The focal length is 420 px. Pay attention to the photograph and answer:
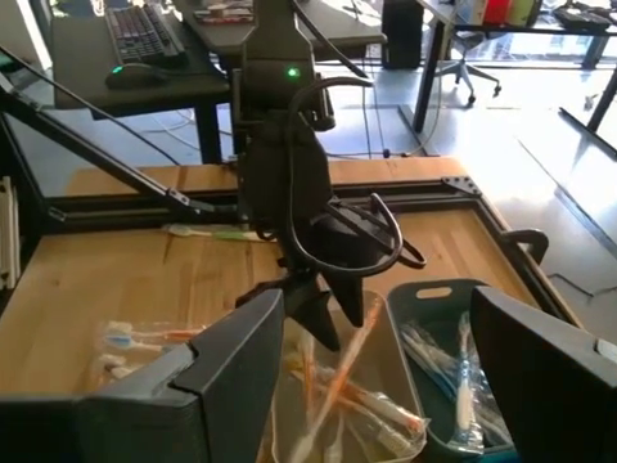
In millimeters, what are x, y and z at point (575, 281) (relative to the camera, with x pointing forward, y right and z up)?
(1764, 1203, -223)

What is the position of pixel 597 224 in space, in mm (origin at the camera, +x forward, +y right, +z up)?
(2078, 1542, 38)

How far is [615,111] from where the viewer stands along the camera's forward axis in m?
3.130

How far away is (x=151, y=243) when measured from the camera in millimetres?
661

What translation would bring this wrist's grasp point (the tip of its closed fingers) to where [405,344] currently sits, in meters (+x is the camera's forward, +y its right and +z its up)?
(0.392, 0.099, -0.119)

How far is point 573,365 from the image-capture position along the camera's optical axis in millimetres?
63

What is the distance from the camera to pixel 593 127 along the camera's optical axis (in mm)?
2835

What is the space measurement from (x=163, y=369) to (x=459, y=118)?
3.207 meters

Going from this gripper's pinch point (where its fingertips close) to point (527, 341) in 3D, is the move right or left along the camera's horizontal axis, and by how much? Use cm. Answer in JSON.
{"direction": "right", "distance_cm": 2.2}

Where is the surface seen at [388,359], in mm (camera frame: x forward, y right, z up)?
(459, 91, -143)

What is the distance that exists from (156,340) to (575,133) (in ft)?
10.796

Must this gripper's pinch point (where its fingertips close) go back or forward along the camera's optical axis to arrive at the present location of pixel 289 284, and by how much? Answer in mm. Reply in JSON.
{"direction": "forward", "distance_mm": 245}

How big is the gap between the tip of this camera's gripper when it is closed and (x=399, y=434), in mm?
315

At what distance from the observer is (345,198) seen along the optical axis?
0.768 m

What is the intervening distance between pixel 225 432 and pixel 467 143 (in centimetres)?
291.6

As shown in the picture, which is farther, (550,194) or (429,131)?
(429,131)

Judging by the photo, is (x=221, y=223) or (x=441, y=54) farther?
(x=441, y=54)

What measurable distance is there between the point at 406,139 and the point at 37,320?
2.404 meters

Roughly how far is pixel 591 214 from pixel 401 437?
233.4 cm

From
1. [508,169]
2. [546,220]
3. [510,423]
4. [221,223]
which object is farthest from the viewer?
[508,169]

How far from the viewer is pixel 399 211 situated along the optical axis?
2.427 ft

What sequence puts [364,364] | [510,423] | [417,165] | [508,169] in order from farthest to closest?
1. [508,169]
2. [417,165]
3. [364,364]
4. [510,423]

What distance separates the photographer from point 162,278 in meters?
0.606

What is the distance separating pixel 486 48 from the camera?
357.8cm

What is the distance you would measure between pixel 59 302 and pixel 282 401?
0.331 meters

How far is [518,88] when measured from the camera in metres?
3.418
